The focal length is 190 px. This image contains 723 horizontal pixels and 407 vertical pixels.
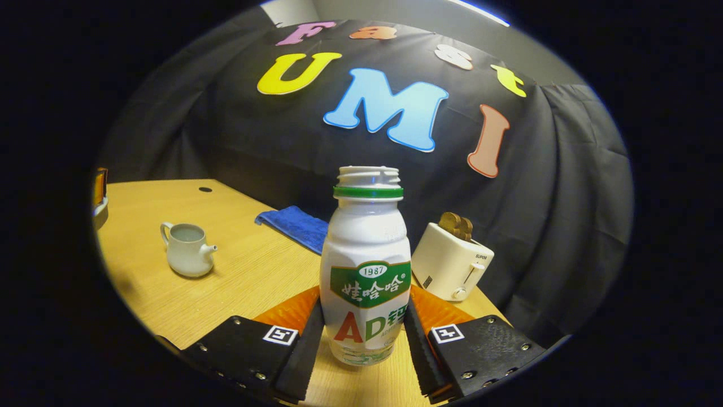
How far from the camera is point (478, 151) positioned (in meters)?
0.491

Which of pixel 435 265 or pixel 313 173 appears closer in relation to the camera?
pixel 435 265

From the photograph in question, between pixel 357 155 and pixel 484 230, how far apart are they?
20.64 inches

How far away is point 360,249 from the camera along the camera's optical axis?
8.7cm

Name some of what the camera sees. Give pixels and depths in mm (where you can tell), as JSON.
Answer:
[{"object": "teapot", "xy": [187, 249]}, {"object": "water bottle", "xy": [366, 272]}, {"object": "blue towel", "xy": [294, 225], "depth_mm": 466}, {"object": "white toaster", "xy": [451, 262], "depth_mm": 323}, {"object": "counter", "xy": [254, 276], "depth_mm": 248}]

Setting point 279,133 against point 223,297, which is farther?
point 279,133

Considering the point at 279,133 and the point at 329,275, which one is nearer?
the point at 329,275

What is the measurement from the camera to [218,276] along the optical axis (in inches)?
7.93

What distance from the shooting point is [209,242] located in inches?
10.48

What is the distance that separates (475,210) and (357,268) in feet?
1.927

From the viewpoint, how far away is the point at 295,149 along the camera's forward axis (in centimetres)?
54.5

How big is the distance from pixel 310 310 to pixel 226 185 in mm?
769

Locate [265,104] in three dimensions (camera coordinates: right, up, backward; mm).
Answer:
(-370, 448, -511)

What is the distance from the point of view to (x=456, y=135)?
0.488 metres

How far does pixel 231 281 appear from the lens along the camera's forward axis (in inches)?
8.20

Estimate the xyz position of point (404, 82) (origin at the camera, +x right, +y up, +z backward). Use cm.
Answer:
(14.4, 49.3, -47.3)

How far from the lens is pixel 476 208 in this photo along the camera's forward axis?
526 millimetres

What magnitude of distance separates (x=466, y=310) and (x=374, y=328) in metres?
0.388
